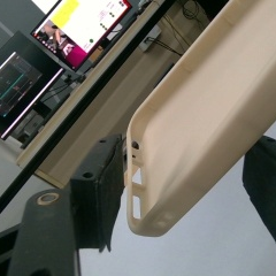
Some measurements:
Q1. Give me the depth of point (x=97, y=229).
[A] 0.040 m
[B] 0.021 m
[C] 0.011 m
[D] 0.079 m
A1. [D] 0.079 m

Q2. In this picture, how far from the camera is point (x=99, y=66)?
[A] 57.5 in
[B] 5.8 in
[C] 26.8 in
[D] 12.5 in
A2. [A] 57.5 in

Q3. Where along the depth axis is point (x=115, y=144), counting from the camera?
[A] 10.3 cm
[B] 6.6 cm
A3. [A] 10.3 cm

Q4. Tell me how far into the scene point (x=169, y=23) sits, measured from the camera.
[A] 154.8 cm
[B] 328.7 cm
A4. [A] 154.8 cm

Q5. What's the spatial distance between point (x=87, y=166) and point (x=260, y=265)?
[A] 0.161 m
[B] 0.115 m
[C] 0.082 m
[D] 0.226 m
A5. [A] 0.161 m

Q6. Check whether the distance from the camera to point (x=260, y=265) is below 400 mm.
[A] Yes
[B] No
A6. [A] Yes

